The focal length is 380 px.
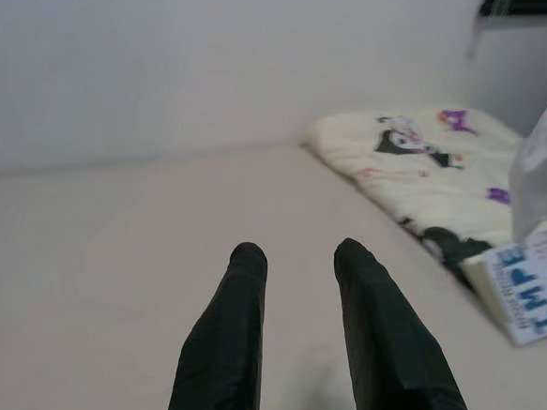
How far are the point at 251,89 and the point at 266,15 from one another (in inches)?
6.57

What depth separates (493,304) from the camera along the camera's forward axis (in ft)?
1.887

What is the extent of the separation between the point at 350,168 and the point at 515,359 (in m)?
0.486

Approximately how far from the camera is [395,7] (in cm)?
92.8

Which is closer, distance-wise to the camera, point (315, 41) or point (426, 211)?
point (426, 211)

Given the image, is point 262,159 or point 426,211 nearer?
point 426,211

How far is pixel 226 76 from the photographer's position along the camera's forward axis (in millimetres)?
876

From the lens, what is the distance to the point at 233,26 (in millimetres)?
831

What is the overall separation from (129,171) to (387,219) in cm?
57.8

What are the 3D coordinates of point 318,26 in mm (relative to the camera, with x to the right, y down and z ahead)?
(106, -421, 889)

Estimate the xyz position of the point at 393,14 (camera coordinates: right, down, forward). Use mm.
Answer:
(298, -474, 937)

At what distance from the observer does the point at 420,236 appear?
0.710 meters

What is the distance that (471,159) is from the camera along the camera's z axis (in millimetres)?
937

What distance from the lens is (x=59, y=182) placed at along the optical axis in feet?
2.699

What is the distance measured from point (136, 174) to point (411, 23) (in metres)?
0.781

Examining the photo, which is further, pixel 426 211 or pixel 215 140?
pixel 215 140

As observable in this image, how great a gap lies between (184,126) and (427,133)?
2.088 feet

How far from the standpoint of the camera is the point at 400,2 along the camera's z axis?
92.4cm

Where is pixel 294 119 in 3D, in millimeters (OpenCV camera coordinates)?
(54, -224, 996)

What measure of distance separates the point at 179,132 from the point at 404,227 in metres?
0.550

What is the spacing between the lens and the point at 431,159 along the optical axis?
0.902 meters
